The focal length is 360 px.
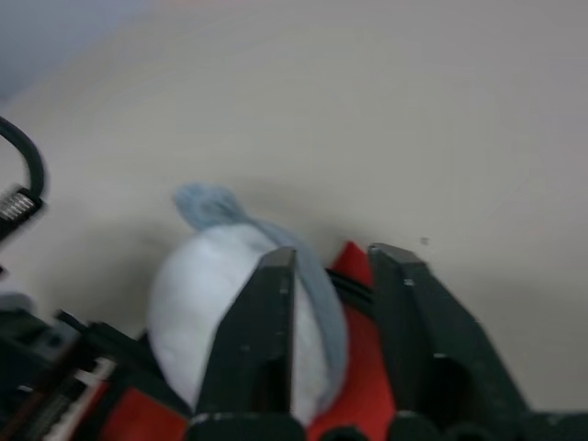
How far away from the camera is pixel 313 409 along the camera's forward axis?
12.6 cm

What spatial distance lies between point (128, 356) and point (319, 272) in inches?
3.57

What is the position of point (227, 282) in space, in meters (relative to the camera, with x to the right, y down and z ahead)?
(-0.022, 0.022, 0.130)

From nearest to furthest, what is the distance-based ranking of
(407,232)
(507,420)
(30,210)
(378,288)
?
(507,420), (378,288), (30,210), (407,232)

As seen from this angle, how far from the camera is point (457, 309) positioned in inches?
2.74

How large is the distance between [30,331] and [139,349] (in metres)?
0.042

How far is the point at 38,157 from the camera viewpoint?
0.435 ft

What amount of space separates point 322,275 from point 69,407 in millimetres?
119

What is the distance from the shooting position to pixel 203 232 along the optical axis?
0.146m

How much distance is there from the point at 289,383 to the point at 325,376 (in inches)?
2.80

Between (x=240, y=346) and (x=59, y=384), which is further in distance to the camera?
(x=59, y=384)

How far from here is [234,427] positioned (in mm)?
52

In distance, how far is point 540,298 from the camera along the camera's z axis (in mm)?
157

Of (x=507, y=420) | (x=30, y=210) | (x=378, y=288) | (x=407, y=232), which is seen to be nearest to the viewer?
(x=507, y=420)

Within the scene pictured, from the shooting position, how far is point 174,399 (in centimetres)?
14.7

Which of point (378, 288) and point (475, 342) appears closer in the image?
point (475, 342)

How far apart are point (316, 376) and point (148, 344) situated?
82mm

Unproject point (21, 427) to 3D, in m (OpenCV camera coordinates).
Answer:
(-0.095, 0.074, 0.127)

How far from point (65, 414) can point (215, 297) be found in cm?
9.0

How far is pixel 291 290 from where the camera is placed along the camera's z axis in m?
0.076

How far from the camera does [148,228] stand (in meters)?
0.255

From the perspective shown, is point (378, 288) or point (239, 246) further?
point (239, 246)

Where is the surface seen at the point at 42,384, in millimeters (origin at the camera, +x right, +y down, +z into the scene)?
(-89, 59, 129)
